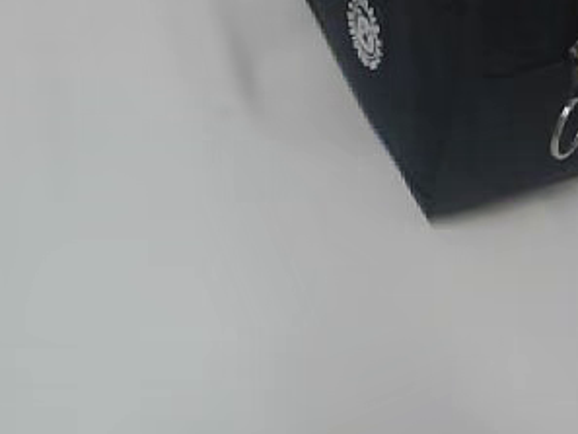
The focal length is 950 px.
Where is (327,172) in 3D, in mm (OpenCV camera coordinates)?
(19, -22, 476)

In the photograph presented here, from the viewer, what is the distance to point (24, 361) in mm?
424

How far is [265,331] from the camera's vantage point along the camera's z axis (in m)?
0.419

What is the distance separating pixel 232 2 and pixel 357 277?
0.217 meters

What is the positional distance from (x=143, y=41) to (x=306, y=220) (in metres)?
0.169

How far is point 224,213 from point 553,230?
0.156m

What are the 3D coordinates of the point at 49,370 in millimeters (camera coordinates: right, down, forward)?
(-104, 67, 418)

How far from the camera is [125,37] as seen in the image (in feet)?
1.836

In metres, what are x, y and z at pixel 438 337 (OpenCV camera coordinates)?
(0.064, 0.052, 0.407)

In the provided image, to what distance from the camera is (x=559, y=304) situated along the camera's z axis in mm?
410

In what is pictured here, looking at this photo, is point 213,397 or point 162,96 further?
point 162,96

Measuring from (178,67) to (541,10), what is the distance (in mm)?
233

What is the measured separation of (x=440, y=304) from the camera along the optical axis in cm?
41.8

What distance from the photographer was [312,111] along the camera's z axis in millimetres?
505

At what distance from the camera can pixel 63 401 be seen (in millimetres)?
408

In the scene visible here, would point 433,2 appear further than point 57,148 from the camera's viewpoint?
No

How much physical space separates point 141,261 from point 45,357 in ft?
0.204

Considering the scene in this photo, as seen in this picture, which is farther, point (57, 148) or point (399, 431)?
point (57, 148)

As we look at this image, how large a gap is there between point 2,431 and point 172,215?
129mm

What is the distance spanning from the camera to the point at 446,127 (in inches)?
15.95

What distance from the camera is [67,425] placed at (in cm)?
40.0
